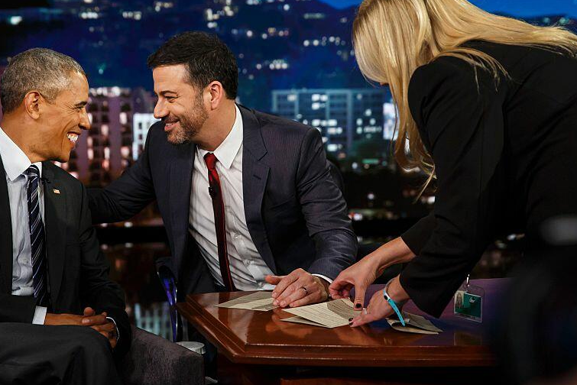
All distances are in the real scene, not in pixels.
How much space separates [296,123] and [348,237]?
0.50 meters

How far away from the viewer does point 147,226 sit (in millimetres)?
4500

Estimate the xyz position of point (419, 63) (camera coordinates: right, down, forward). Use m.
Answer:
(0.30, -0.30, 1.84)

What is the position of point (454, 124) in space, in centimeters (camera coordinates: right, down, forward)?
(35, -14, 169)

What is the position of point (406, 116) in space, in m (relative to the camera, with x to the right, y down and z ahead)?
(0.28, -0.18, 1.92)

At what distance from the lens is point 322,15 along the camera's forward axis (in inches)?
197

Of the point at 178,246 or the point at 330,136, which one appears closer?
the point at 178,246

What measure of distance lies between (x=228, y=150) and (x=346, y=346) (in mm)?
1220

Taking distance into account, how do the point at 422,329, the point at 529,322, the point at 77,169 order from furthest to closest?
the point at 77,169, the point at 422,329, the point at 529,322

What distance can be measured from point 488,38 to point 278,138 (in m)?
1.13

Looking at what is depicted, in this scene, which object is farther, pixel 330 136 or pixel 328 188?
pixel 330 136

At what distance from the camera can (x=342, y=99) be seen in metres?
4.96

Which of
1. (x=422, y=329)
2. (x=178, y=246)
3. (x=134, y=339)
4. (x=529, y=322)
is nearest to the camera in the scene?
(x=529, y=322)

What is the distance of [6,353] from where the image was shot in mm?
1920

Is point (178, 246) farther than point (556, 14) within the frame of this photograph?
No

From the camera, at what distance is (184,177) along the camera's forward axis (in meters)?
2.76

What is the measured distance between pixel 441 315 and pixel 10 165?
128cm

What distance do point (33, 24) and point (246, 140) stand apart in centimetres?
241

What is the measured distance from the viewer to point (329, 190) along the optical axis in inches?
110

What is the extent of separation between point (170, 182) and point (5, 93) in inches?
26.0

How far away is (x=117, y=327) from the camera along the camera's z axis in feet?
7.31

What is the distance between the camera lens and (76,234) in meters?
2.44

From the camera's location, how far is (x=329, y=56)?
502cm
